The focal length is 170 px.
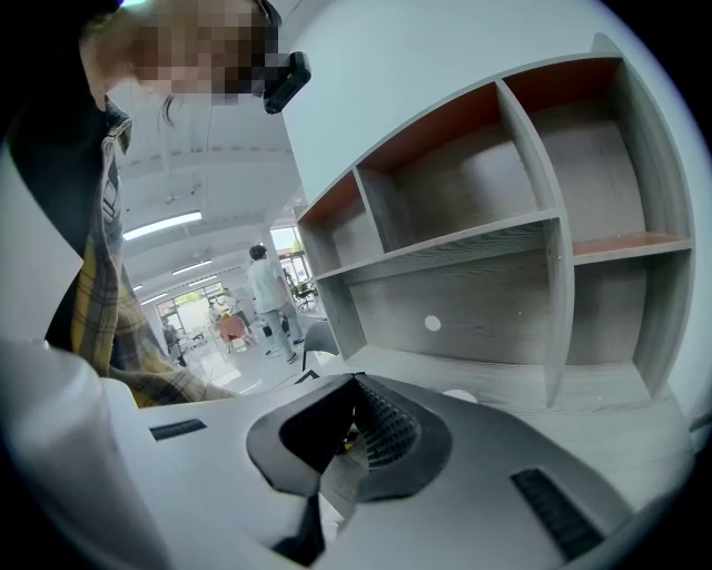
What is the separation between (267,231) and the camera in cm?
353.4

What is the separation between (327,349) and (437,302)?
0.687 m

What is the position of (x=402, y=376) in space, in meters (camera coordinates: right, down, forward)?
(0.133, 0.254, 0.450)

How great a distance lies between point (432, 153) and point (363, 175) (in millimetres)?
173

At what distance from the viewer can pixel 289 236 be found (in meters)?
3.820

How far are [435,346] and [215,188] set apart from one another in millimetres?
3196

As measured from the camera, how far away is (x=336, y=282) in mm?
621

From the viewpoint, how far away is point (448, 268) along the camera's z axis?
378mm

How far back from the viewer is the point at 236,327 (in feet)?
11.010

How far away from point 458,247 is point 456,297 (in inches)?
5.01

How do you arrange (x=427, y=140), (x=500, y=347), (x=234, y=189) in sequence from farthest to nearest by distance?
(x=234, y=189) → (x=500, y=347) → (x=427, y=140)

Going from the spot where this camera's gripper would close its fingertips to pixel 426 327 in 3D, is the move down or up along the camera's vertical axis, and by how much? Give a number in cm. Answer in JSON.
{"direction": "down", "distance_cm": 6.2}

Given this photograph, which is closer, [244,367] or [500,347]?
[500,347]

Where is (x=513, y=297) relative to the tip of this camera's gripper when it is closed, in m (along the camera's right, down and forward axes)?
(0.351, -0.036, 0.183)

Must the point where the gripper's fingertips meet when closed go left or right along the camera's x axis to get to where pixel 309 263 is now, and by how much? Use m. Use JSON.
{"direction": "left", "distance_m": 0.153}

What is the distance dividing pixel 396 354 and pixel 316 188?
2.313ft

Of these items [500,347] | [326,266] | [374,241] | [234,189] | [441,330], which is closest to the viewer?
[500,347]

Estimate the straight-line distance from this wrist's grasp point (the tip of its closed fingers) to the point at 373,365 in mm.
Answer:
490

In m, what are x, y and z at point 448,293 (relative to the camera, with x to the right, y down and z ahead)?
(0.236, 0.009, 0.398)

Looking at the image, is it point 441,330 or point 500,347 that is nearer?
point 500,347

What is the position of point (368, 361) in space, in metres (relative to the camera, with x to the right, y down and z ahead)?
(0.044, 0.260, 0.583)

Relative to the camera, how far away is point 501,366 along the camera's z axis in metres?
0.326

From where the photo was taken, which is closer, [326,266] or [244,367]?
[326,266]

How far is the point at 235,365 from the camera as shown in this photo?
2545 mm

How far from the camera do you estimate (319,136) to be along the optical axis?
0.496 m

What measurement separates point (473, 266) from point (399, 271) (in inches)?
7.76

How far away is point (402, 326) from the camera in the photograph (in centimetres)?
54.3
